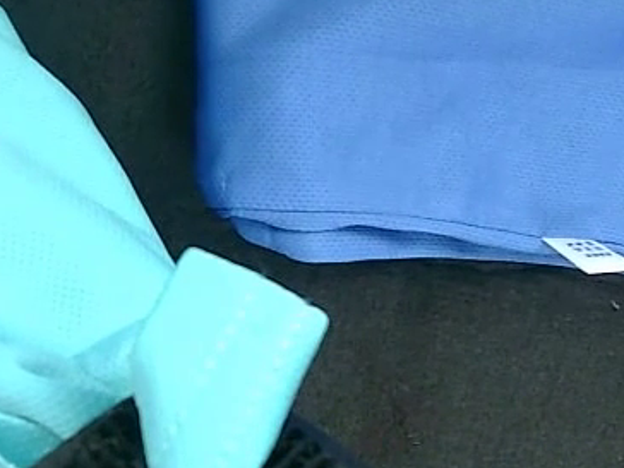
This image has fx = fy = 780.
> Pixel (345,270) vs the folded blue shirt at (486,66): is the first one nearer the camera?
No
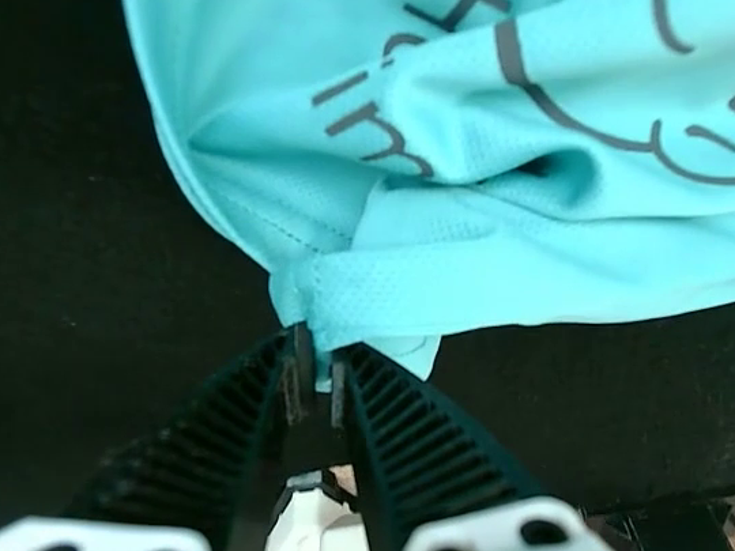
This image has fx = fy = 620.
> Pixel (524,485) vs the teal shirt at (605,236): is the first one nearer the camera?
Yes
